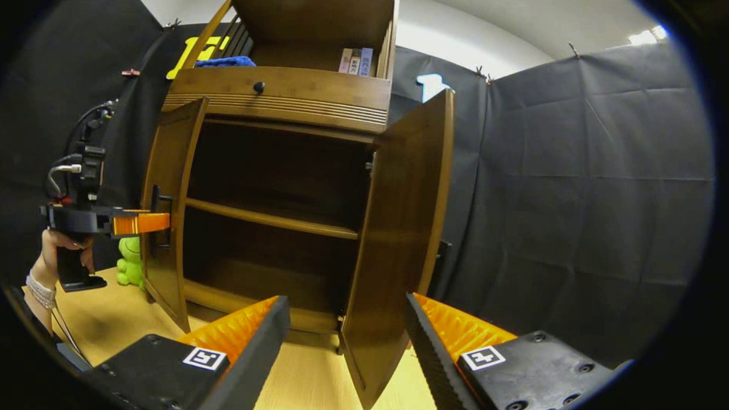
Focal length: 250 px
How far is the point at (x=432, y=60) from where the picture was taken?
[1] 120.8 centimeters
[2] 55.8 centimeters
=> [1]
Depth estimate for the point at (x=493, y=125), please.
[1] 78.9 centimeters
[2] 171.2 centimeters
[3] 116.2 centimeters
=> [3]
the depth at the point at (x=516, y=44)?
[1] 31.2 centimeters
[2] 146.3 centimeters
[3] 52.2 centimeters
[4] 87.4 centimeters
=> [2]
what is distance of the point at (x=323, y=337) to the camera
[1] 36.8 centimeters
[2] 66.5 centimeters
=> [2]
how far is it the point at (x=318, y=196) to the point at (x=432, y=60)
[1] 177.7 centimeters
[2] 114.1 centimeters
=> [2]
